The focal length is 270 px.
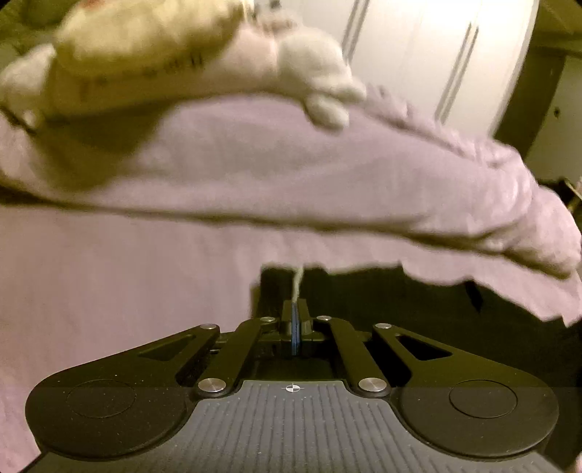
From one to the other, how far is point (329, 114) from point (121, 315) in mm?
410

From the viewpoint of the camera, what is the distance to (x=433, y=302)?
32.0 cm

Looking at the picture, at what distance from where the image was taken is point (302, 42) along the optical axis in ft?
1.258

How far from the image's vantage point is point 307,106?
1.420 ft

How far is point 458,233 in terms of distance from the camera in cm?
43.4

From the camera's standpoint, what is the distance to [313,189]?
0.387 metres

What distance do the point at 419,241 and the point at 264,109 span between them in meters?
0.345

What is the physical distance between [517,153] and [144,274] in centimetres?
119.7

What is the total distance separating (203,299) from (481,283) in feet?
1.466

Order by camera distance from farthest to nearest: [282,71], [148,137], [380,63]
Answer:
1. [380,63]
2. [282,71]
3. [148,137]

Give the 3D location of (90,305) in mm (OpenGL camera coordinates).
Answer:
(-208, -68, -215)

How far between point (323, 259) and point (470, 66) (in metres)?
1.998

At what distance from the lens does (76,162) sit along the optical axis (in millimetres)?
287

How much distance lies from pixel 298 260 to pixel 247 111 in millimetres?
238

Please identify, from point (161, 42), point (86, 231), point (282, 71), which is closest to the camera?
point (161, 42)

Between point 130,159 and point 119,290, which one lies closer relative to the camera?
point 119,290

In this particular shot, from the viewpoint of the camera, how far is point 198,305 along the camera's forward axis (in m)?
0.258

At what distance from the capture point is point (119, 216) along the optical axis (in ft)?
1.041

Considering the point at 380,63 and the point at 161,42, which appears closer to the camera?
the point at 161,42

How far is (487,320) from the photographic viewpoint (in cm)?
30.7

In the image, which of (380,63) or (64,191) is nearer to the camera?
(64,191)

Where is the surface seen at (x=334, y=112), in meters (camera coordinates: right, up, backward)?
(0.069, 0.209, -0.410)

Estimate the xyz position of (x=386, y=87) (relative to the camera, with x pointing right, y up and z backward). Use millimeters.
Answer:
(658, 1059, -1603)
